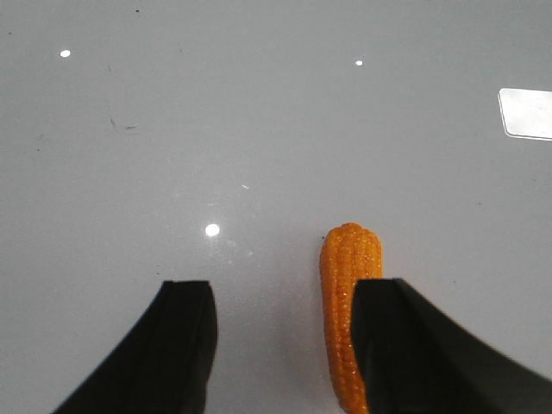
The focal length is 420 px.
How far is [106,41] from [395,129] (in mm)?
377

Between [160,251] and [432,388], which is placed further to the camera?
[160,251]

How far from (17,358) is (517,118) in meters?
0.501

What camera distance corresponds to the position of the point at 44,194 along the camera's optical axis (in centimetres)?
40.4

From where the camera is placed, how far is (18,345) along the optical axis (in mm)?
321

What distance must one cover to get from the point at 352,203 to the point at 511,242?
135 millimetres

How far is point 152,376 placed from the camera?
8.0cm

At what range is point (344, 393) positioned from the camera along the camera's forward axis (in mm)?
273

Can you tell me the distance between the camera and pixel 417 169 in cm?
40.8

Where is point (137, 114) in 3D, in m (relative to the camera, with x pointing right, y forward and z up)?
(-0.148, 0.465, 0.090)

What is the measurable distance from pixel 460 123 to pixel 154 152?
12.39 inches

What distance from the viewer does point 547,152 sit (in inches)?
16.41

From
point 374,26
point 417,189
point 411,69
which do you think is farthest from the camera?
point 374,26

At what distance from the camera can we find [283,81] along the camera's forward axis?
19.30 inches

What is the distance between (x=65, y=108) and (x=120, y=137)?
85 millimetres

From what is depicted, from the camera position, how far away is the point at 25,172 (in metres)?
0.421

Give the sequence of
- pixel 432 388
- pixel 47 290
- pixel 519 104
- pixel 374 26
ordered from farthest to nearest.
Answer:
pixel 374 26
pixel 519 104
pixel 47 290
pixel 432 388

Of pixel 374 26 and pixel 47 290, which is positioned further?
pixel 374 26

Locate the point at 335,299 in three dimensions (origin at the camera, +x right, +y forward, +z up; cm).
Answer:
(4.3, 29.7, -7.2)

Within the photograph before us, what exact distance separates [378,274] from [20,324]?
10.84 inches

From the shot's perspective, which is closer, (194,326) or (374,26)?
(194,326)

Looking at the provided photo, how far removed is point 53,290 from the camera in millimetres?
347

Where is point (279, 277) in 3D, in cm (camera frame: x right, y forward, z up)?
(0.5, 34.8, -6.6)
